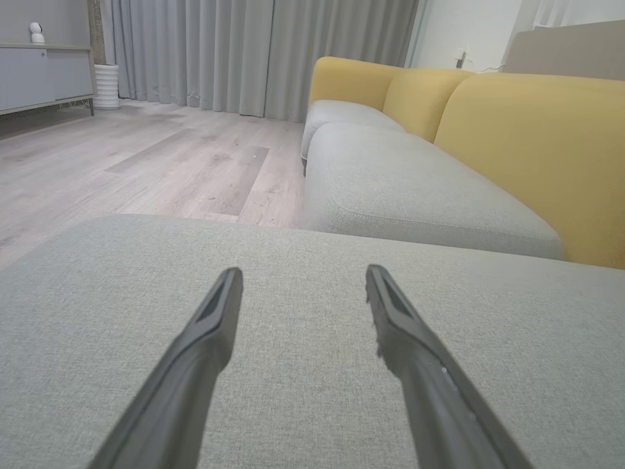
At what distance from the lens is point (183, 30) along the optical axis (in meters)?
3.33

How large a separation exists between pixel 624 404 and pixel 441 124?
1.57m

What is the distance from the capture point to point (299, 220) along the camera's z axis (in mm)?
1370

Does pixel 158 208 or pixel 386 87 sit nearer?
pixel 158 208

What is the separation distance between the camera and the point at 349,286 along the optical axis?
34.0cm

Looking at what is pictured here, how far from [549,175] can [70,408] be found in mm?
1061

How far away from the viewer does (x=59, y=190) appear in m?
1.30

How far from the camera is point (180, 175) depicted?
1647 millimetres

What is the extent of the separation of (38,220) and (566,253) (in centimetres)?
160.6

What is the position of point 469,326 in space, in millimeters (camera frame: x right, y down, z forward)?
(152, 90, 307)

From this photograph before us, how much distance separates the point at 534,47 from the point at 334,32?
7.999 ft

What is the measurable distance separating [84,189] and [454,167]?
1.47 meters

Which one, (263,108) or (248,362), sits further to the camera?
(263,108)

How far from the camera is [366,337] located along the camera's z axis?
0.909 ft

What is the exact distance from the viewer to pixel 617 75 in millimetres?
1043

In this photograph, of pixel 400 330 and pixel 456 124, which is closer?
pixel 400 330

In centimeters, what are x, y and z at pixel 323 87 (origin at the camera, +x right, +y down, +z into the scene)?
(9.7, -127.6, 280.9)

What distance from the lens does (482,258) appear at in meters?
0.46

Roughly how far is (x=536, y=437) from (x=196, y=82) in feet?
13.44

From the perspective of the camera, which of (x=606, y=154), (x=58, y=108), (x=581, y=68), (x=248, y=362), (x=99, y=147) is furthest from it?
(x=58, y=108)

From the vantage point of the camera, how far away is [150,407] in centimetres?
5.8

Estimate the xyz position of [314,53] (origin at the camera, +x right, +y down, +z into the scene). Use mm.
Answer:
(23, -1955, 3478)

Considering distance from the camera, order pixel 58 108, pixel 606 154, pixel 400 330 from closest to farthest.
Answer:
pixel 400 330
pixel 606 154
pixel 58 108
